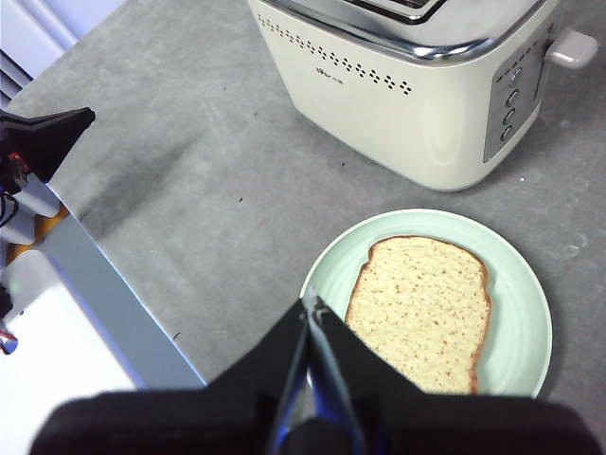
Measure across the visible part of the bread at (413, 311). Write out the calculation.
Physical span ≈ 11.1 cm
Edges: (350, 301), (487, 324)
Span in the image = √((487 − 350)² + (324 − 301)²) = 139 px
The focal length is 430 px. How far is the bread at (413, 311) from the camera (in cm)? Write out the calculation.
Depth = focal length × physical span ÷ span in the image = 430 × 11.1 ÷ 139 = 34.3 cm
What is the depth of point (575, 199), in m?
0.380
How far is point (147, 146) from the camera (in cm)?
56.4
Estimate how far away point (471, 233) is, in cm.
37.0
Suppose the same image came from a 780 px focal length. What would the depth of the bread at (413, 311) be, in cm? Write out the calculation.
Depth = focal length × physical span ÷ span in the image = 780 × 11.1 ÷ 139 = 62.3 cm
